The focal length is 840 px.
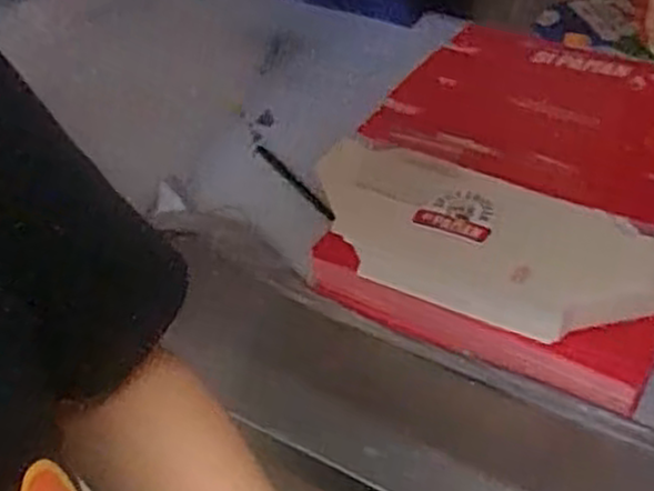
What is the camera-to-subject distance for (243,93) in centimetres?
93.0

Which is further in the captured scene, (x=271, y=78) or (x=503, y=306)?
(x=271, y=78)

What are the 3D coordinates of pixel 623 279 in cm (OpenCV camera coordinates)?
(21.6, 2.5, 60.9)

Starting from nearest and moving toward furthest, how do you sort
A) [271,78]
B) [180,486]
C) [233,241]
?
[180,486] → [233,241] → [271,78]

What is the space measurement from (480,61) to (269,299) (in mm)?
320

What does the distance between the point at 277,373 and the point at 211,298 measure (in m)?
0.097

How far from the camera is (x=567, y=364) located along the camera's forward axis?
2.033ft

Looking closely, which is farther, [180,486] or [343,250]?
[343,250]

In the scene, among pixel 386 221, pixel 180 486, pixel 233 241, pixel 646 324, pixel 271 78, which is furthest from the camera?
pixel 271 78

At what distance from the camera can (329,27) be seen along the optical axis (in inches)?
38.28

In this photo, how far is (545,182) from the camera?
0.700 metres

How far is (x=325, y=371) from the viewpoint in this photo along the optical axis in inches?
26.64

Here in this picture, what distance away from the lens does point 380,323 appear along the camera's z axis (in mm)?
691

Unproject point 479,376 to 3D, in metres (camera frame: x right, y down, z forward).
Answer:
(0.118, 0.101, 0.647)

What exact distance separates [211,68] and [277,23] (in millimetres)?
93

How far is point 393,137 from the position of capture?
0.766 meters

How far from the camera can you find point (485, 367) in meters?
0.646

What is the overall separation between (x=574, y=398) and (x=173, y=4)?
2.048ft

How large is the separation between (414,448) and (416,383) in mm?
58

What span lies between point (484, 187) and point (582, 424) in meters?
0.204

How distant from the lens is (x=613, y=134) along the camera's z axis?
0.723m

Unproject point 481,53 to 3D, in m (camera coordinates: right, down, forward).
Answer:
(0.154, -0.191, 0.836)

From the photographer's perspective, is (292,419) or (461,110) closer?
(292,419)
